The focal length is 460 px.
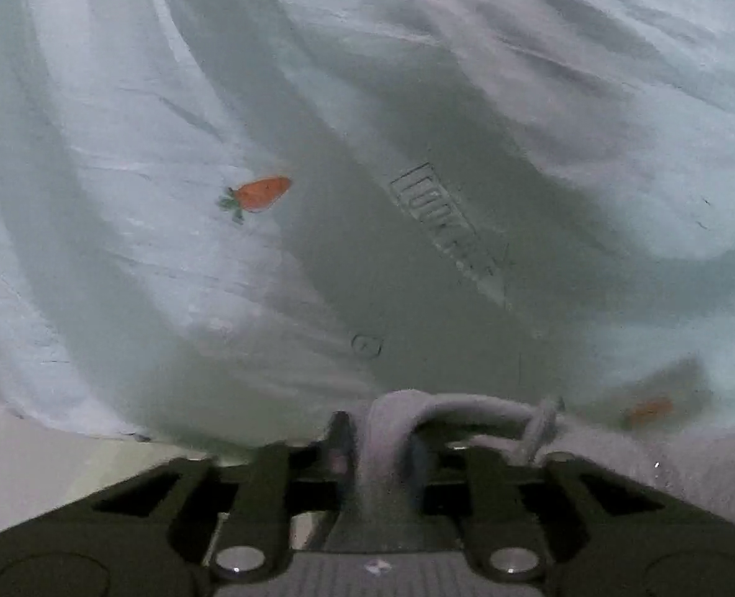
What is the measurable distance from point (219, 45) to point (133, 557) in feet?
1.209

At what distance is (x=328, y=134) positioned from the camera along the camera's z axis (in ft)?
1.189

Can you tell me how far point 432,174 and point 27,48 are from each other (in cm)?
38.8

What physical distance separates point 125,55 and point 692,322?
2.101 feet

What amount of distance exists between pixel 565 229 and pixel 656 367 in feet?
0.782

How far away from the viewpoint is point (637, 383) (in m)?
0.492

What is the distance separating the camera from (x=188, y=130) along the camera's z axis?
1.161 ft

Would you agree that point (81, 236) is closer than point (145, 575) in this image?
No

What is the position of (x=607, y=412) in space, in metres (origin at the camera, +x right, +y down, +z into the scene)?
(0.294, 0.139, 0.512)

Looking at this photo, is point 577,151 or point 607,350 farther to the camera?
point 607,350

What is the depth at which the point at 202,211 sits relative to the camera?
367 mm

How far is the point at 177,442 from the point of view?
539 millimetres

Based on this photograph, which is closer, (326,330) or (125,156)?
(125,156)

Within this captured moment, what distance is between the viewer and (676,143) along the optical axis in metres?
0.341

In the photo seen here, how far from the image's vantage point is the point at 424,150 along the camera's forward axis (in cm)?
36.7

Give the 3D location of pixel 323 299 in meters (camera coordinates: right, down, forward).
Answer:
(-0.039, 0.001, 0.423)

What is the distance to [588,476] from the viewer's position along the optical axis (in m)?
0.082

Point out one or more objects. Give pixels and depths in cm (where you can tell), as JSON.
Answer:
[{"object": "pale blue sheet", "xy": [439, 81], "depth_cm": 33.3}, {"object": "cord", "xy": [535, 432]}]
